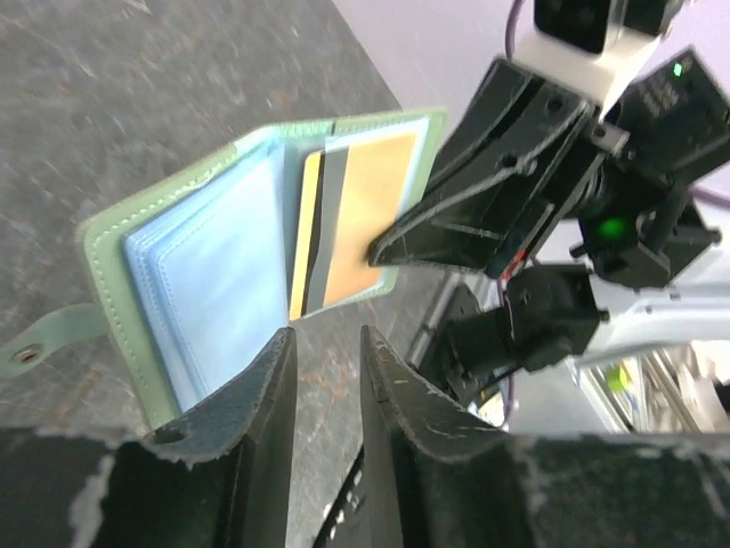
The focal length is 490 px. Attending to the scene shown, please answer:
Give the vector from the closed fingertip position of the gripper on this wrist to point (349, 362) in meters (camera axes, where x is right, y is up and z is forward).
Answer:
(-0.002, -0.054, 0.257)

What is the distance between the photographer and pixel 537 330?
447 millimetres

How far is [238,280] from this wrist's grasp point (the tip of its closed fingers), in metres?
0.04

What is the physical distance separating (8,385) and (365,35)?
0.65 meters

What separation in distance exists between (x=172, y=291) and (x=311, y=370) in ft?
0.80

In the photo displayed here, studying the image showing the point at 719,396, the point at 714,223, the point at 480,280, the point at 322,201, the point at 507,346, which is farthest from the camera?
the point at 719,396

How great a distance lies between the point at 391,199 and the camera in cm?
21.8

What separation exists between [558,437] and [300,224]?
0.16 metres

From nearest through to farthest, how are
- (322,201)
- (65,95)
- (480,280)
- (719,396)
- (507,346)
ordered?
(322,201) → (65,95) → (507,346) → (480,280) → (719,396)

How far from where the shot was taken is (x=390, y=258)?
9.27 inches

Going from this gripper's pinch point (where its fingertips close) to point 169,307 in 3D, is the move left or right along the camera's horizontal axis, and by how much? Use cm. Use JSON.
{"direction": "left", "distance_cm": 4.4}

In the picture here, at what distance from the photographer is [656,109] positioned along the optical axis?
288mm

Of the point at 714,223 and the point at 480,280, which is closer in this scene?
the point at 714,223

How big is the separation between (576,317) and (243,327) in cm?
34.3

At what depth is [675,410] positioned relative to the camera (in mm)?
1274

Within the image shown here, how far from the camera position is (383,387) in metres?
0.10

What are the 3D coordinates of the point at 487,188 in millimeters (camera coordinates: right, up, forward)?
(61, 43, 253)

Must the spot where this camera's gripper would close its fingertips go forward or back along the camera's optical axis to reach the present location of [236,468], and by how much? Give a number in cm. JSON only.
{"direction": "back", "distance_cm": 8.8}

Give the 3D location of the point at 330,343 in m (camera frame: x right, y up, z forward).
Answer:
(-0.029, -0.056, 0.396)

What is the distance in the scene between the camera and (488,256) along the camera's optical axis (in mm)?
272

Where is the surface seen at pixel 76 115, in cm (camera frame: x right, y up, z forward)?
(-18.1, 9.9, 29.7)

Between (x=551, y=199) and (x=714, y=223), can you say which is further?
(x=714, y=223)

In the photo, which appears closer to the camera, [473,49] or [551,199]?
[551,199]

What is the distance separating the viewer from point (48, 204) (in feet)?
0.86

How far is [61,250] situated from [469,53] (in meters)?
0.59

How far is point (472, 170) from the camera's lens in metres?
0.24

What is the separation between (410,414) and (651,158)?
27.9cm
